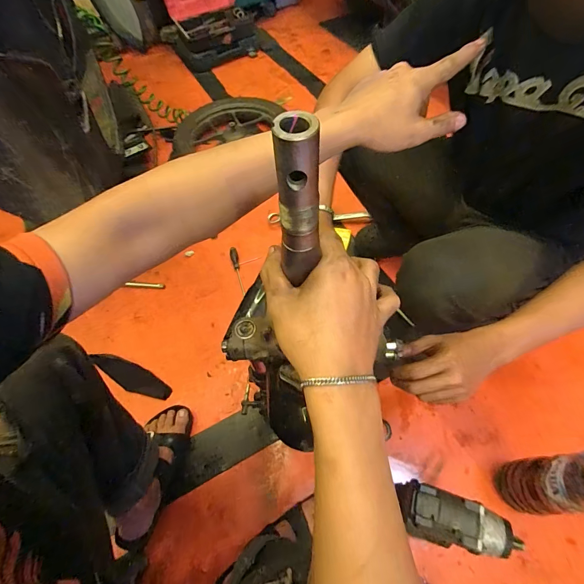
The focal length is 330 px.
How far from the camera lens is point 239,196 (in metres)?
0.32

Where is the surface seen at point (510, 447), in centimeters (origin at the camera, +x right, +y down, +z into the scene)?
(48.9, 34.7, 73.9)

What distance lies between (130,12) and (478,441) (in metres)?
1.10

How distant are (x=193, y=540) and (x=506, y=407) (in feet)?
2.51

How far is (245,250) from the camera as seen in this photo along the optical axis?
1.09 m

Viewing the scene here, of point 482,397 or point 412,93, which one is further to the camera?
point 482,397

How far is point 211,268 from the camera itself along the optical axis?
105.5cm

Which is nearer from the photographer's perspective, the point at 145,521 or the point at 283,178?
the point at 283,178

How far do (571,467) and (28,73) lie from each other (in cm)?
121.4

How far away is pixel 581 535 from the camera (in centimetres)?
63.5

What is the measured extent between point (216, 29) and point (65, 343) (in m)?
2.06

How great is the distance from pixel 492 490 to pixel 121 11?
46.07 inches

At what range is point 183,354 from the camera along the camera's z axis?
2.994 feet

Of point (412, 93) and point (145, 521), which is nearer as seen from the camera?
point (412, 93)

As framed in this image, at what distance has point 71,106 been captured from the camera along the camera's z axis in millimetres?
767

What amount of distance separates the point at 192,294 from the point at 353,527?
35.37 inches

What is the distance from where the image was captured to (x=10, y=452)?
37.0 centimetres

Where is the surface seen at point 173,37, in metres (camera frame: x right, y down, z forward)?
(-0.718, -1.541, 1.995)

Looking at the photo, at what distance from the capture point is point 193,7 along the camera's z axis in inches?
77.65

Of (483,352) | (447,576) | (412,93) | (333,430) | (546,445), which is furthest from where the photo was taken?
(546,445)

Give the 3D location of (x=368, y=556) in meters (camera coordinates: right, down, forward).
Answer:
(0.044, 0.153, 0.191)

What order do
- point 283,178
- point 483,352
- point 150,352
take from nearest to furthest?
point 283,178, point 483,352, point 150,352

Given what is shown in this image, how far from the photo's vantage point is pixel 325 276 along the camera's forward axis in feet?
0.79
